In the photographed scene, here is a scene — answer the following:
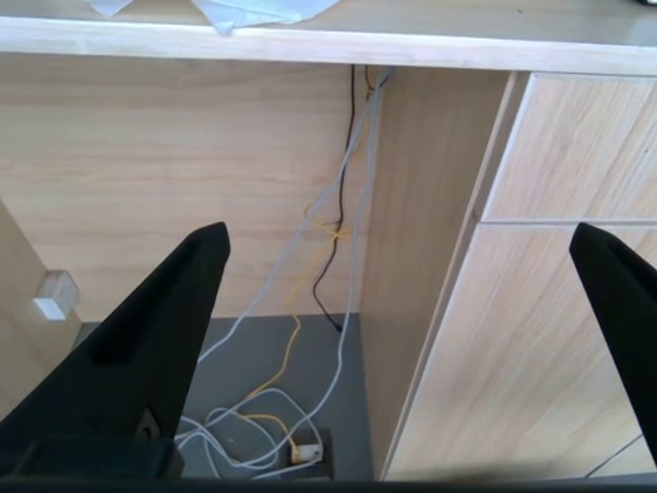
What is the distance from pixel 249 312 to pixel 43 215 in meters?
0.500

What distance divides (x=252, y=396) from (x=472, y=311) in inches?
30.02

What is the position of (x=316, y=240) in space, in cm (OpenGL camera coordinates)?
(-2.7, 0.9, -101.6)

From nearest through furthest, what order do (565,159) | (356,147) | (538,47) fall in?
1. (538,47)
2. (565,159)
3. (356,147)

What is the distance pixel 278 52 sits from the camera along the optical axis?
26.9 centimetres

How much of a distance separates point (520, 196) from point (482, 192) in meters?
0.037

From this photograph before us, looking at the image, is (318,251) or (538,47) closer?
(538,47)

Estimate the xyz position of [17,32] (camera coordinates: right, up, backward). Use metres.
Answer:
(-0.169, 0.117, -0.267)

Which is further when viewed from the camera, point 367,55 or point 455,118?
point 455,118

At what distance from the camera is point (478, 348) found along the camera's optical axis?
50.1 centimetres

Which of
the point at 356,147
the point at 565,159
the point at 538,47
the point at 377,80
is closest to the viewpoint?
the point at 538,47

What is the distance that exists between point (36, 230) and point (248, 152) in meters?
0.497

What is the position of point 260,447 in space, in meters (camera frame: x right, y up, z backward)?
(-0.152, -0.451, -1.020)

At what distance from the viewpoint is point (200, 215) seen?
96.8 cm

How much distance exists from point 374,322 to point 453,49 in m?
0.685

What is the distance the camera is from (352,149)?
83.5cm

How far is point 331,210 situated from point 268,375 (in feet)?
1.467

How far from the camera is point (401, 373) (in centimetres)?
64.1

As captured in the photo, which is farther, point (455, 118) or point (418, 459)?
point (418, 459)

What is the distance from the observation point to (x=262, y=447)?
3.346 ft

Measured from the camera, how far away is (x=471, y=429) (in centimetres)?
65.3

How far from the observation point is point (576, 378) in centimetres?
56.1

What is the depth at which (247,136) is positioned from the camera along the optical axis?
2.729 feet
